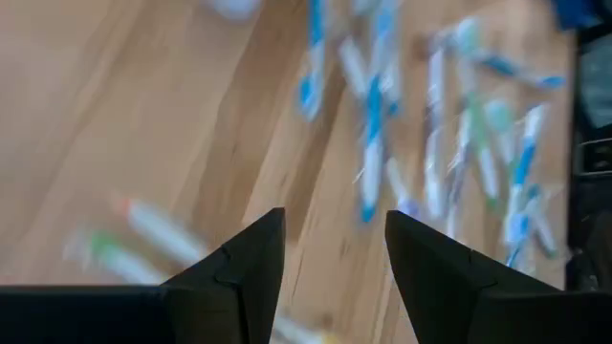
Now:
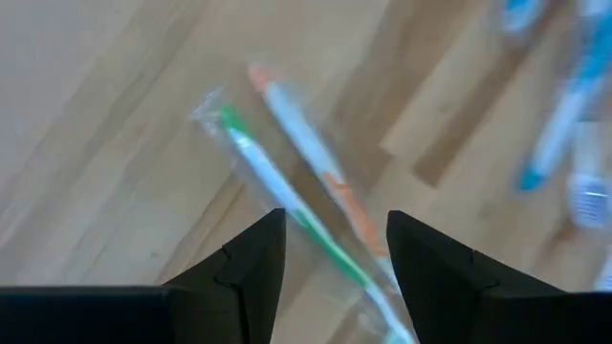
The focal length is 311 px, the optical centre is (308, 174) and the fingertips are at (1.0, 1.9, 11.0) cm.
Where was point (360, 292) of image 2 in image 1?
out of view
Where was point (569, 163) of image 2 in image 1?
[390, 194]
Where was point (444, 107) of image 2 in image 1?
[283, 179]
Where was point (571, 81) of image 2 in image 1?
[365, 138]
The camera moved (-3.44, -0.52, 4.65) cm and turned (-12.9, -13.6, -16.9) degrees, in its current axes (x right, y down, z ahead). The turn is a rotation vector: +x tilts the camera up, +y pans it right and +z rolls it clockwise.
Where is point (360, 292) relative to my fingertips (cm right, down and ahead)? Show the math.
Match in image 1: out of view, so can't triangulate
Depth by eye ≈ 17.4 cm
Right of the camera = (x - centre x) * depth / focal length = (360 - 308) * 17.4 / 311 = 2.9 cm
Down from the camera = (y - centre y) * depth / focal length = (292 - 174) * 17.4 / 311 = 6.6 cm
From the fingertips = (right, down, depth) - fingertips = (2.9, 6.6, 17.4) - (1.0, 1.9, 11.0) = (1.9, 4.7, 6.4) cm
If I closed now, would that point be between the fingertips? no
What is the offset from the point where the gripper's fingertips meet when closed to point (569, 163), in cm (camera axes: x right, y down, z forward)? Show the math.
Match in image 1: (390, 194)
Lens distortion: small
With the camera's turn undone = (390, 194) rotated by (12.9, 13.6, 16.9) degrees = (475, 160)
Parallax in x = 475 - 569 = -94 px
Pixels from centre = 475 - 308 = 167 px
Depth = (focal length * move right - pixels from centre * move ahead) / parallax = (311 * (-3.44) - 167 * 4.65) / (-94) = (-1069.84 - 776.55) / (-94) = -1846.39 / (-94) = 19.6 cm
Right of the camera ≈ 16.7 cm
Down from the camera ≈ -0.7 cm
From the fingertips = (right, down, depth) - fingertips = (16.7, -0.7, 19.6) - (1.0, 1.9, 11.0) = (15.7, -2.6, 8.6) cm
If I closed now, would that point be between the fingertips? no
